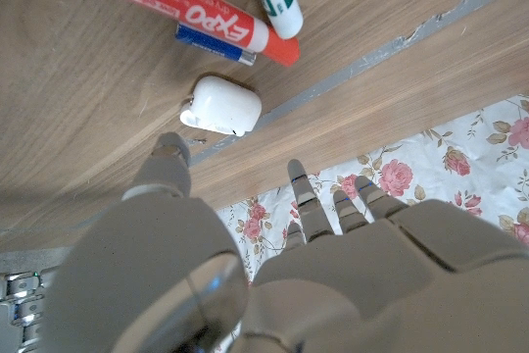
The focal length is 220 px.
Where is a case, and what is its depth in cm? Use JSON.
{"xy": [219, 104], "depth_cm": 17.3}
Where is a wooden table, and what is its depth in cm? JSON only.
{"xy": [72, 108], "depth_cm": 16.8}
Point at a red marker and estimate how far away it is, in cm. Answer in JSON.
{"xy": [218, 24], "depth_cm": 11.7}
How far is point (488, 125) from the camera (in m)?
0.366
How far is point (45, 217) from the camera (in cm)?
36.2
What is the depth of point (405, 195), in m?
0.418
